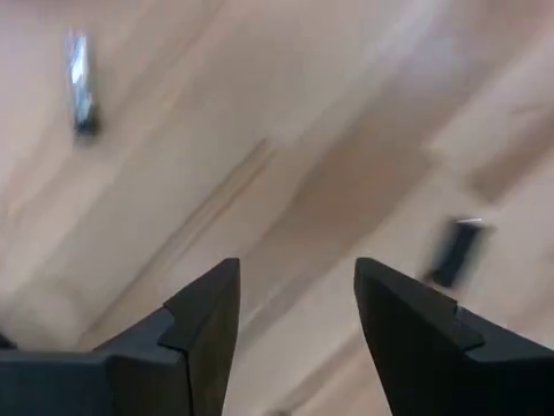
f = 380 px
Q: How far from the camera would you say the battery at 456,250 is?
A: 0.179 metres.
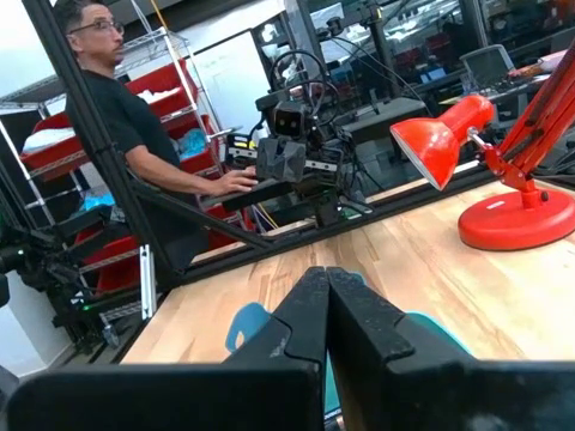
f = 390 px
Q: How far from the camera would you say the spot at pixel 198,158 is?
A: 2.448 metres.
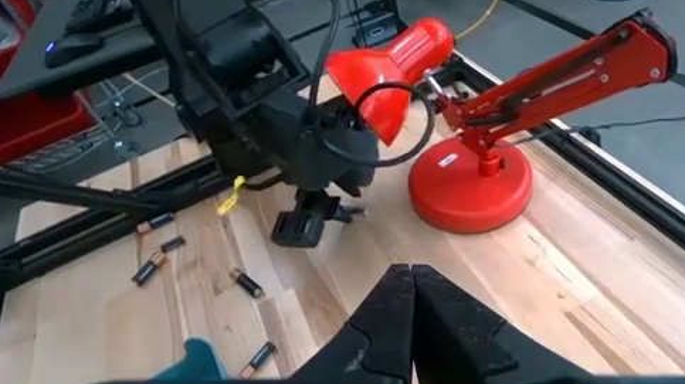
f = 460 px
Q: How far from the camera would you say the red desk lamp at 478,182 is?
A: 0.526 metres.
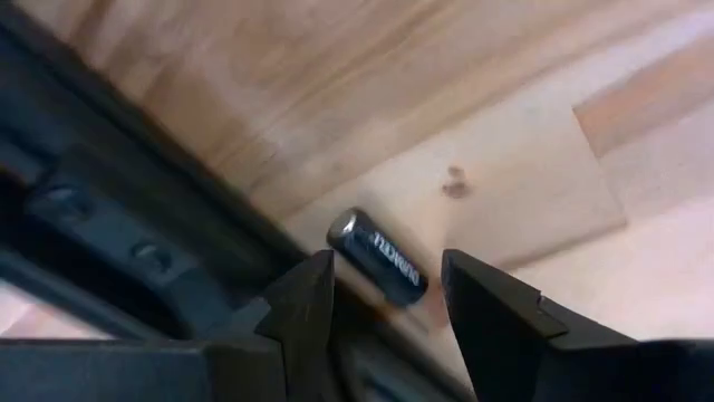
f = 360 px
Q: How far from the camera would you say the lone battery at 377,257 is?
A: 0.111 metres.
